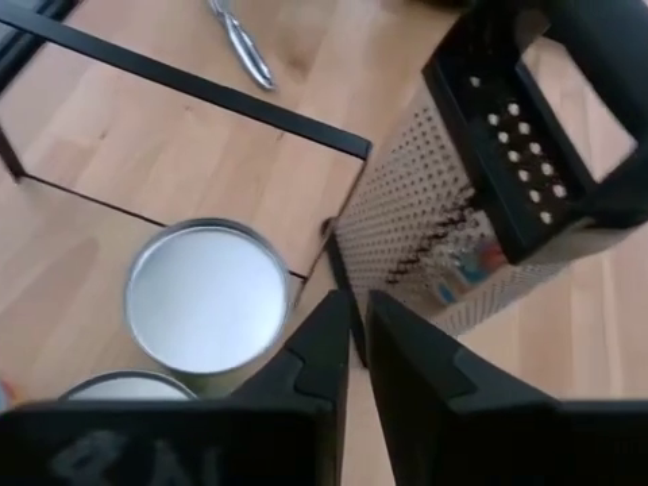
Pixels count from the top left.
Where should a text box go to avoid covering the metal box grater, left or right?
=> Left
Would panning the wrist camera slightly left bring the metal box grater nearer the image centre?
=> No
